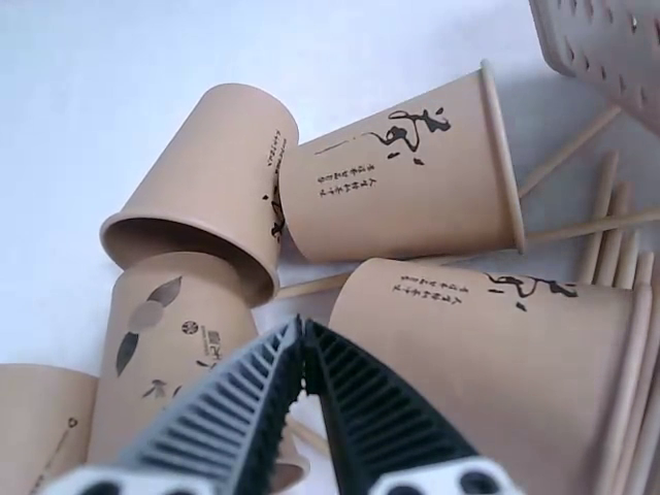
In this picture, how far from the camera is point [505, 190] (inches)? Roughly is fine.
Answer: 6 in
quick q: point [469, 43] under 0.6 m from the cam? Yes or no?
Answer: Yes
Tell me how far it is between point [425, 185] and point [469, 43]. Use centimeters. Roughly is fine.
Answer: 13 cm
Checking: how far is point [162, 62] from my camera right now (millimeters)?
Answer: 295 mm
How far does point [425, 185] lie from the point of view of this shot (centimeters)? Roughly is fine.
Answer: 15 cm
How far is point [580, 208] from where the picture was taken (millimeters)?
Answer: 198 mm
